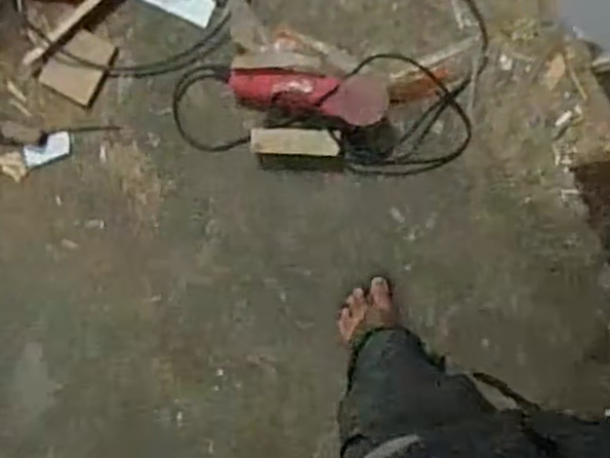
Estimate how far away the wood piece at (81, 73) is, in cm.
149.2
